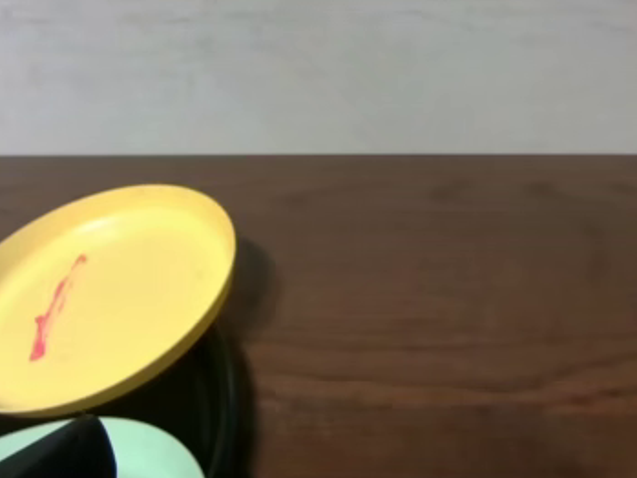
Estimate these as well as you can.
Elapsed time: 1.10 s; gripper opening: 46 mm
The surface at (557, 119) or the yellow plate near (83, 296): which one is nearer the camera? Tell me briefly. Going with the yellow plate near (83, 296).
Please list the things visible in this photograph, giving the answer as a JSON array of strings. ["plate with a streak on it", "dark round object beneath the plate", "pale green rounded object", "black gripper tip", "brown wood-grain surface", "pale background surface"]
Let me check the distance from the surface at (457, 343) to the point near (393, 24). Give it in cm. Tell me briefly. It's about 32.6 centimetres.
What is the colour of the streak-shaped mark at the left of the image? The mark is pinkish red.
Work out how far the point near (393, 24) is from the camera's viewpoint. Give it in cm. Tell me briefly. Around 54.7 centimetres.
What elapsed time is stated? The stated elapsed time is 1.10 s.
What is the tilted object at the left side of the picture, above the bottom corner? It is a shallow plate.
